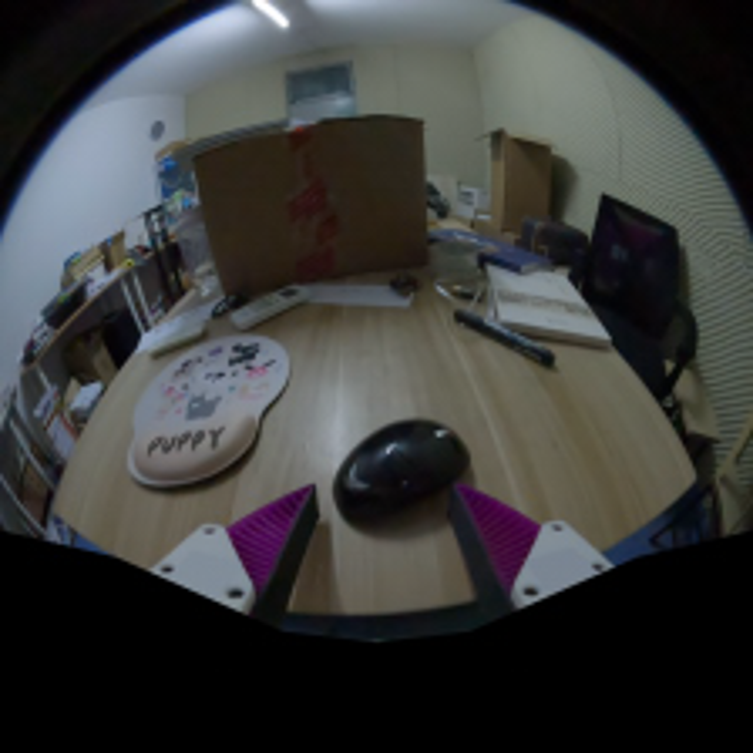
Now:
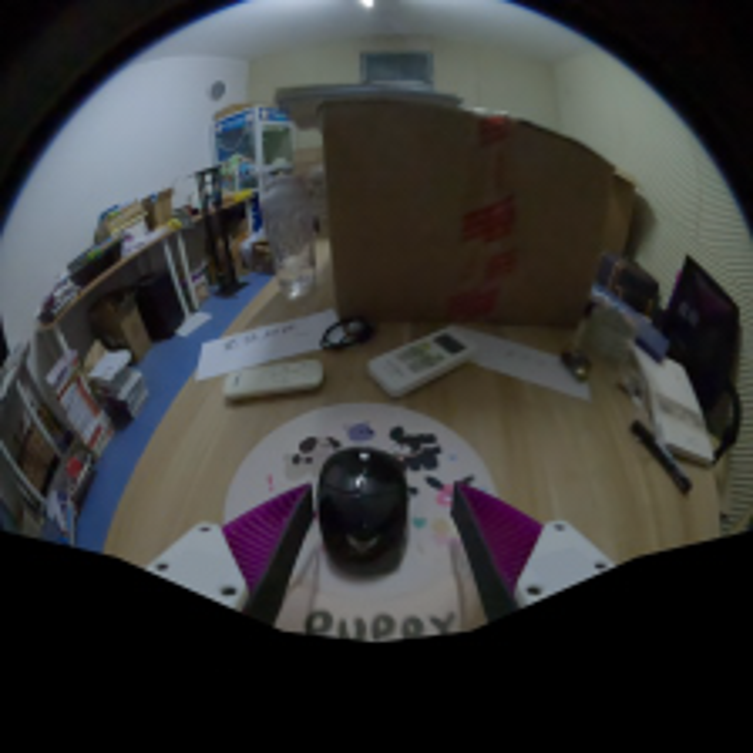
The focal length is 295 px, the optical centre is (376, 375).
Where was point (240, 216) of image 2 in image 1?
hidden
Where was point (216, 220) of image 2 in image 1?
[166, 255]
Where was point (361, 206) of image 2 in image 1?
[223, 217]
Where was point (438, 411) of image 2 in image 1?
[269, 332]
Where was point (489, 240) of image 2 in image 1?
[312, 214]
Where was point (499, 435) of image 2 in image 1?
[307, 337]
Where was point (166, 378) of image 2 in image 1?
hidden
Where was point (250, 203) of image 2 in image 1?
hidden
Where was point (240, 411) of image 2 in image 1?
[157, 360]
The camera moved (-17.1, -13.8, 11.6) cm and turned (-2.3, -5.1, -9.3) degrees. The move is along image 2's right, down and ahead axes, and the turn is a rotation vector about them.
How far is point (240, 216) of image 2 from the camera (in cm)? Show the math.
In image 1: hidden, so can't triangulate
Depth ≈ 252.4 cm
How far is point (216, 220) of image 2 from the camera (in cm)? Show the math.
In image 1: (166, 255)
Lens distortion: too large to triangulate
Depth ≈ 203.0 cm
